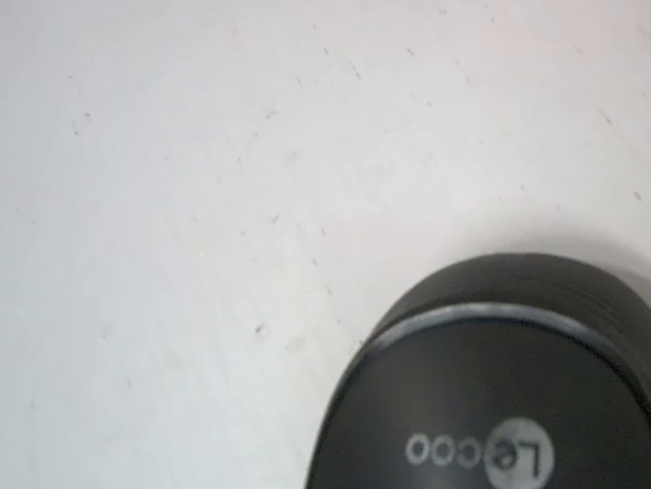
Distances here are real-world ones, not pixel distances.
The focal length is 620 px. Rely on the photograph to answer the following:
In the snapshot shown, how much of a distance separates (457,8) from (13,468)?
0.439ft

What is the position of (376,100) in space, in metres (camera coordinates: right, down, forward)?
(0.013, -0.032, 0.149)

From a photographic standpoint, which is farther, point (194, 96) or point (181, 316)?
point (194, 96)

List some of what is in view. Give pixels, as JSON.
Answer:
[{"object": "black mouse", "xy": [496, 390]}]

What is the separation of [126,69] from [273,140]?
5.4 centimetres

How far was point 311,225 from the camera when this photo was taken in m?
0.145

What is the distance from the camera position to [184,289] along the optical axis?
155 mm

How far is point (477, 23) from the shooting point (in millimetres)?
143

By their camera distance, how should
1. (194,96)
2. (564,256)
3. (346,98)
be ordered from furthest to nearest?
(194,96)
(346,98)
(564,256)

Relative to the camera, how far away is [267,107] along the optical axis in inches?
6.42

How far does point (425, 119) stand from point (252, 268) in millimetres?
49

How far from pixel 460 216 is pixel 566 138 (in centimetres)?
2.8

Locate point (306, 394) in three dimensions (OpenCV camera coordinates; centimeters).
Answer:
(-0.2, 2.8, 13.2)

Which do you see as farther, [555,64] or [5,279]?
[5,279]

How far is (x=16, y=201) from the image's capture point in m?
0.189

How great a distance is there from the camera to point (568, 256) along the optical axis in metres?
0.114

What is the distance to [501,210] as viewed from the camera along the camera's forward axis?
12.5 centimetres

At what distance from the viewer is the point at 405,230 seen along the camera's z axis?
134mm
